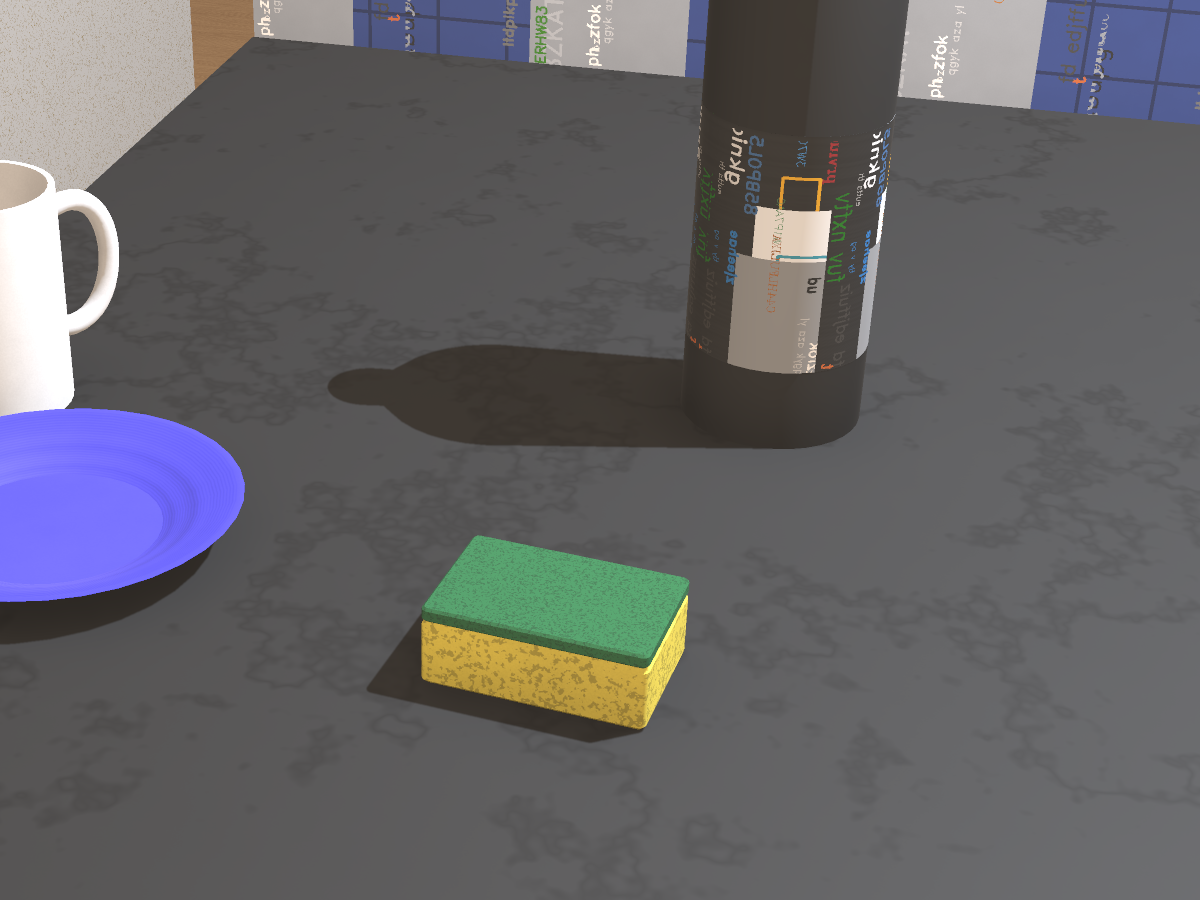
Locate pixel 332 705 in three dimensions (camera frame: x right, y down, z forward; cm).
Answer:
(-10.0, 9.6, 74.3)

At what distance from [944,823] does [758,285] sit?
0.292 meters

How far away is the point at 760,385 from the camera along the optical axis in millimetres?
921

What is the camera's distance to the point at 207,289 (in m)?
1.066

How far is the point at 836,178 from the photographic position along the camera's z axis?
0.873 metres

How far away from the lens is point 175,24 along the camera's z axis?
144.5 cm

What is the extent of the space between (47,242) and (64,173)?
40.0 centimetres

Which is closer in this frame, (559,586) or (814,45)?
(559,586)

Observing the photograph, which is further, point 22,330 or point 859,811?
point 22,330

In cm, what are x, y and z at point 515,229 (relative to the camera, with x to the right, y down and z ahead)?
(-4.9, -12.9, 115.8)

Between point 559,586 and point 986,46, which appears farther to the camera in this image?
point 986,46

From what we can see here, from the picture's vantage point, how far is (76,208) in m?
0.937

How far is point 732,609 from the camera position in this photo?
31.98 inches

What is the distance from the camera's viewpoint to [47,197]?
2.926 ft

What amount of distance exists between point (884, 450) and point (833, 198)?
131 millimetres

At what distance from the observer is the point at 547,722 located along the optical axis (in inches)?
29.10

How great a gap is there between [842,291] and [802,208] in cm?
4.9
